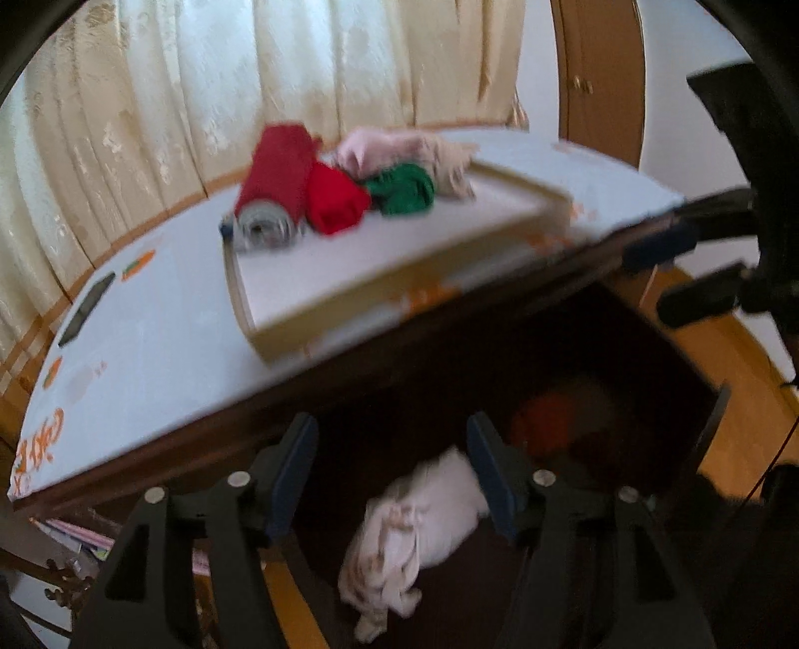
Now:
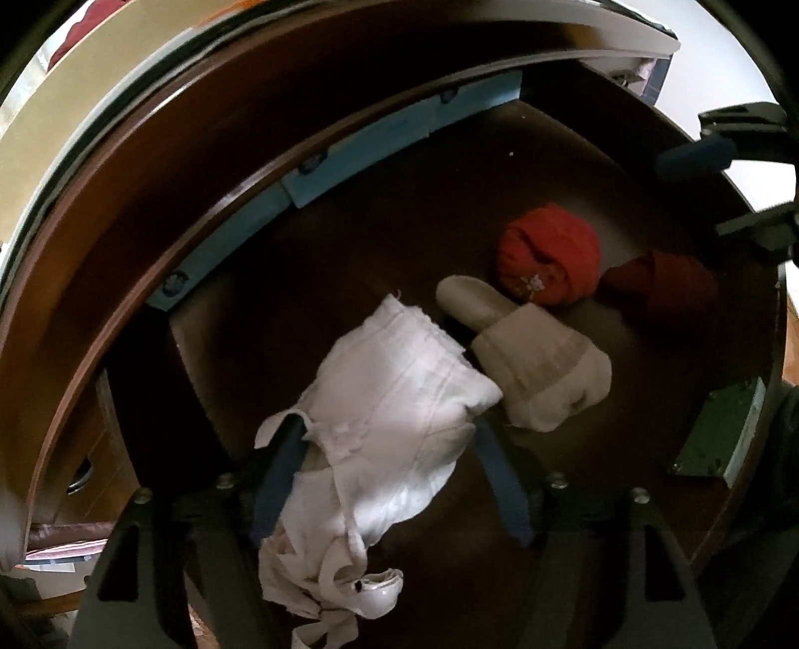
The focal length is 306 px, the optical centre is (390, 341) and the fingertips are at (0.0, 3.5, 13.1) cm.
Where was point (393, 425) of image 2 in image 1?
[442, 511]
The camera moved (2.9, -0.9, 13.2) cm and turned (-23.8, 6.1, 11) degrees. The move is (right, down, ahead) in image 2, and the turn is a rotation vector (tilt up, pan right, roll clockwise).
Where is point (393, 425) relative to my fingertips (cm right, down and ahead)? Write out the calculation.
Same point in image 1: (442, 511)
Lens distortion: too large to triangulate
Depth ≈ 10.2 cm
Right of the camera = (x - centre x) · depth / focal length = (393 - 390) · 10.2 / 306 = 0.1 cm
Down from the camera = (y - centre y) · depth / focal length = (425 - 341) · 10.2 / 306 = 2.8 cm
Offset = (right, down, depth) - fingertips = (0.1, 2.8, 10.2) - (0.0, 3.5, 13.1) = (0.1, -0.7, -2.9) cm
Between the fingers? maybe
